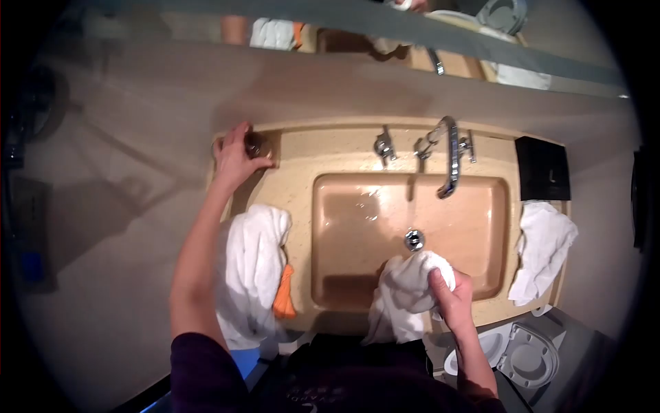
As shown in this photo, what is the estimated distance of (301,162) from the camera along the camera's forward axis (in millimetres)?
539

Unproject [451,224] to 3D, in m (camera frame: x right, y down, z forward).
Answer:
(0.388, 0.074, 0.565)

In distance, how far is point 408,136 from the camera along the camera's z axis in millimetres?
488

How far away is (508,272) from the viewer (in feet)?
1.373

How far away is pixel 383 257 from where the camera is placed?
1.951 feet

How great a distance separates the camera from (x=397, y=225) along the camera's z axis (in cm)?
59.1

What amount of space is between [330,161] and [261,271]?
0.307 metres

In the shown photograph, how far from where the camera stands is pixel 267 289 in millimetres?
418

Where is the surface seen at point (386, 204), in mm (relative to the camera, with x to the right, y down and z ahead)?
(180, 11, 601)

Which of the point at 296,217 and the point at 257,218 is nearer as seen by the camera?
the point at 257,218

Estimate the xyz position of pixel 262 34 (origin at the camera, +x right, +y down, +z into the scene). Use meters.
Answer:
(-0.175, -0.465, 0.436)

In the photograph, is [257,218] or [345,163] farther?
[345,163]

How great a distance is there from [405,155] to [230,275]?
0.496 metres

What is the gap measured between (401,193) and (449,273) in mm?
349

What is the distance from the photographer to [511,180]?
42.5cm

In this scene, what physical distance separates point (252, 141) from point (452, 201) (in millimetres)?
602

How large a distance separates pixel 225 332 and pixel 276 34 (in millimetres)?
818

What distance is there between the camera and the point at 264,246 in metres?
0.428

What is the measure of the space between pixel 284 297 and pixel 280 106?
461 millimetres

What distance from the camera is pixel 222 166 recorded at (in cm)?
40.3
